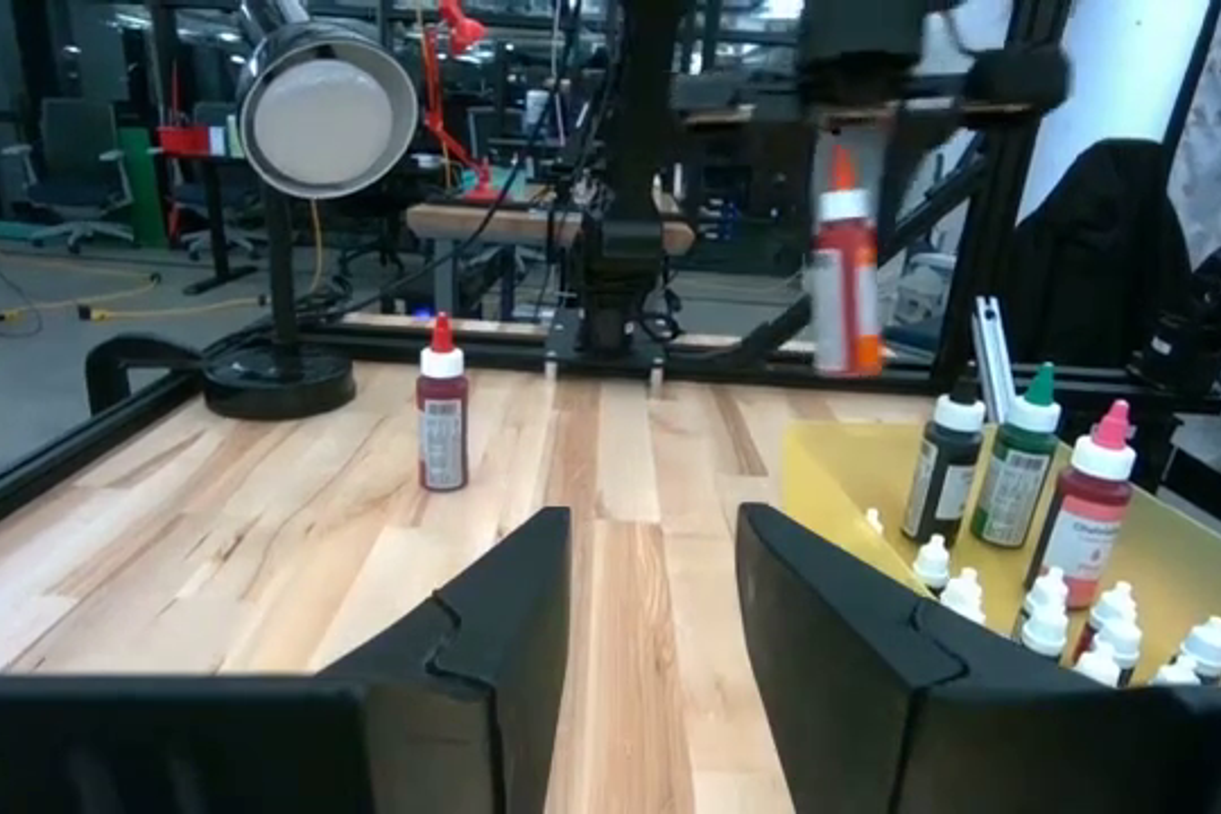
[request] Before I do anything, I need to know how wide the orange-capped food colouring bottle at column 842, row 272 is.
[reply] 32 mm
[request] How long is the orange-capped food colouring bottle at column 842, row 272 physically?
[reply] 118 mm
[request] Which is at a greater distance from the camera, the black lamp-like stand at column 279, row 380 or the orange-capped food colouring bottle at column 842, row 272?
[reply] the black lamp-like stand
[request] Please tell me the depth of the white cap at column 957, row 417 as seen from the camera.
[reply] 450 mm
